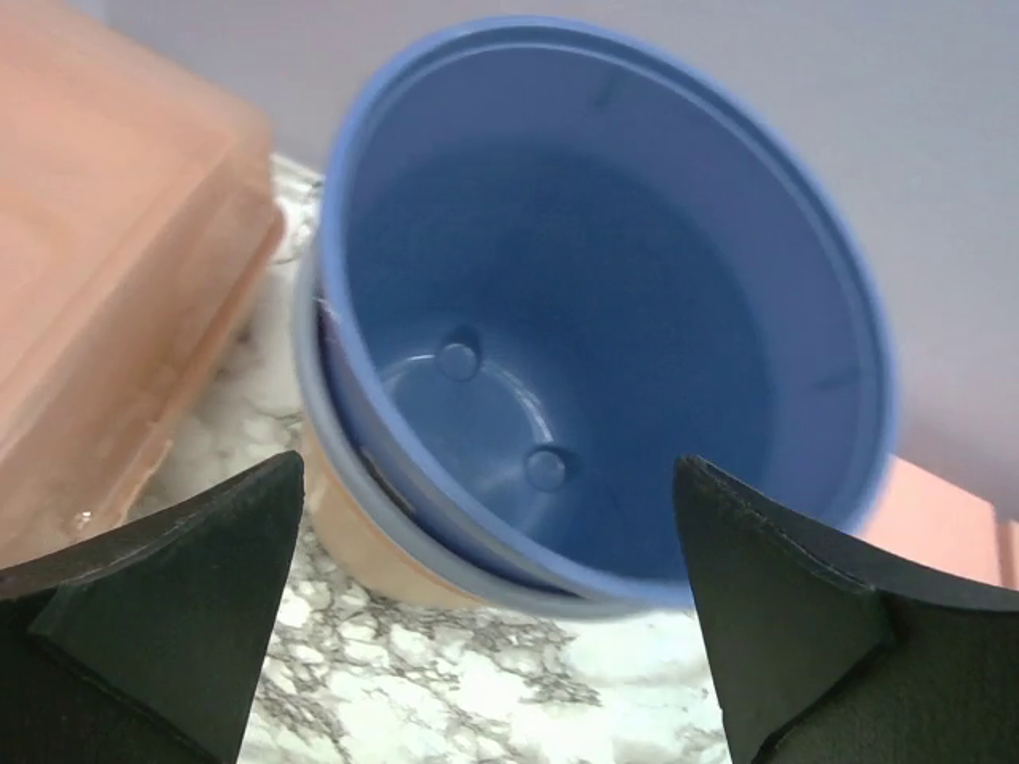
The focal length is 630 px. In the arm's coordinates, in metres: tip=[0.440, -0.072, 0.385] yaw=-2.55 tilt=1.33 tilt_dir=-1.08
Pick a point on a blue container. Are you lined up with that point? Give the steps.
Blue container: pixel (589, 282)
Where the gripper would land, going straight down: (396, 540)
Gap right in the picture ≈ 0.126 m
Gap up in the picture ≈ 0.186 m
Picture right, in the arm's axes = (cos(yaw), sin(yaw)) = (cos(-2.55), sin(-2.55)) = (-0.830, -0.558)
Picture up, in the arm's axes = (-sin(yaw), cos(yaw)) = (0.558, -0.830)
Move = gap right · picture right + gap up · picture up = 0.126 · (-0.830, -0.558) + 0.186 · (0.558, -0.830) = (-0.001, -0.225) m
Target = tip + move = (0.440, -0.072) + (-0.001, -0.225) = (0.439, -0.297) m
Distance to move = √((-0.001)² + (-0.225)²) = 0.225 m
Lined up (within 0.02 m)? 0.225 ≥ 0.02, so no
